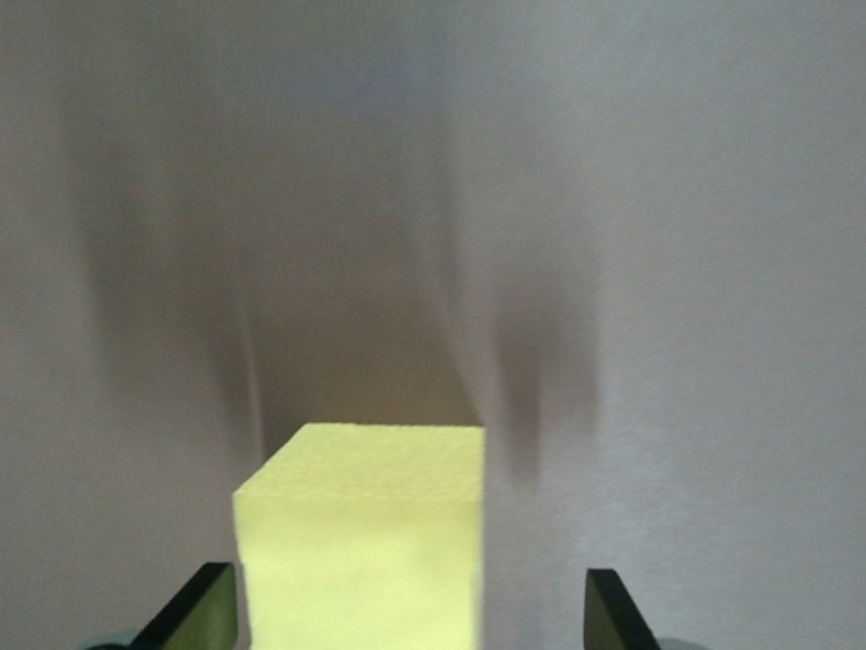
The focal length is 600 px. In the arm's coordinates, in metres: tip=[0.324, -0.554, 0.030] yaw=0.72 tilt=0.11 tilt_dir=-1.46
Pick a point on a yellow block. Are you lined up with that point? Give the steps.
Yellow block: at (364, 589)
Spot straight below the gripper: (412, 599)
Gap right in the image: about -0.008 m
Gap up in the image: about 0.016 m
Image right, in the arm's axes = (cos(yaw), sin(yaw)) = (cos(0.72), sin(0.72)) = (0.752, 0.659)
Image up, in the arm's axes = (-sin(yaw), cos(yaw)) = (-0.659, 0.752)
Move = gap right * image right + gap up * image up = -0.008 * (0.752, 0.659) + 0.016 * (-0.659, 0.752) = (-0.017, 0.007) m
Goal = tip + move = (0.324, -0.554) + (-0.017, 0.007) = (0.307, -0.547) m
Distance to move = sqrt((-0.017)^2 + 0.007^2) = 0.018 m
Lined up (within 0.02 m)? 0.018 < 0.02, so yes
